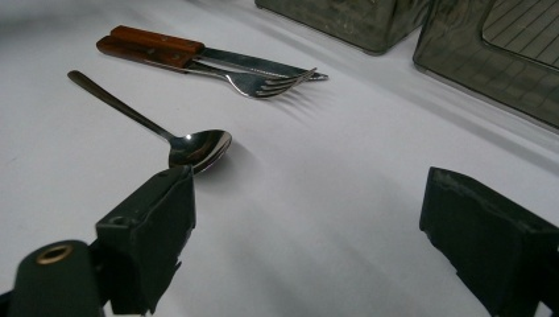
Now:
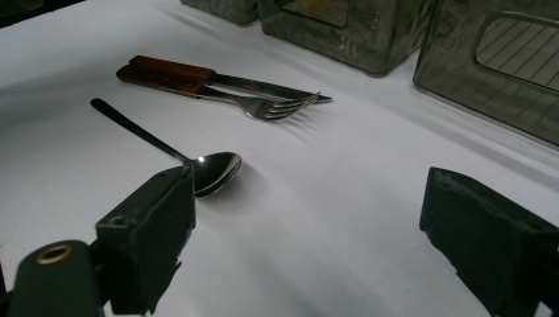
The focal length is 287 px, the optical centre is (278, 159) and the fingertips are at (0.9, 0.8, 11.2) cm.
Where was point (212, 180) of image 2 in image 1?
[200, 158]
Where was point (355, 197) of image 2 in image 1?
[351, 180]
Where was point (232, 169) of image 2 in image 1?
[221, 148]
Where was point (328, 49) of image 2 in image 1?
[325, 24]
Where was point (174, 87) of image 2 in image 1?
[160, 61]
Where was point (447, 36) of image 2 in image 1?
[452, 10]
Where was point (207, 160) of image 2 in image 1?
[195, 138]
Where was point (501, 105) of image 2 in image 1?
[503, 86]
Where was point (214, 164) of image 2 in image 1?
[202, 142]
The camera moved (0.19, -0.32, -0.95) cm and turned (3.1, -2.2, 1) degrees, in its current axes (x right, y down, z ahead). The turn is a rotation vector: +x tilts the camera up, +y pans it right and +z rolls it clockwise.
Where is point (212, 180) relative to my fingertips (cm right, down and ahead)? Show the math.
Same point in image 1: (200, 158)
Lens distortion: small
Without the rotation = (200, 158) rotated by (-3.1, 2.2, -1) degrees = (212, 175)
Shift in y = 175 - 180 = -5 px, too small to triangulate
Depth ~ 16.3 cm
Right of the camera = (x - centre x) * depth / focal length = (212 - 278) * 16.3 / 287 = -3.7 cm
Down from the camera = (y - centre y) * depth / focal length = (180 - 159) * 16.3 / 287 = 1.2 cm
Offset = (right, down, depth) - fingertips = (-3.7, 1.2, 16.3) - (0.9, 0.8, 11.2) = (-4.6, 0.4, 5.1) cm
Between the fingers? no
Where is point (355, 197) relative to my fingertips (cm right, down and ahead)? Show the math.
Same point in image 1: (351, 180)
Lens distortion: small
Without the rotation = (351, 180) rotated by (-3.1, 2.2, -1) degrees = (364, 195)
Shift in x = 364 - 355 = 9 px, too small to triangulate
Depth ~ 16.0 cm
Right of the camera = (x - centre x) * depth / focal length = (355 - 278) * 16.0 / 287 = 4.3 cm
Down from the camera = (y - centre y) * depth / focal length = (197 - 159) * 16.0 / 287 = 2.1 cm
Offset = (right, down, depth) - fingertips = (4.3, 2.1, 16.0) - (0.9, 0.8, 11.2) = (3.4, 1.3, 4.8) cm
Between the fingers? no
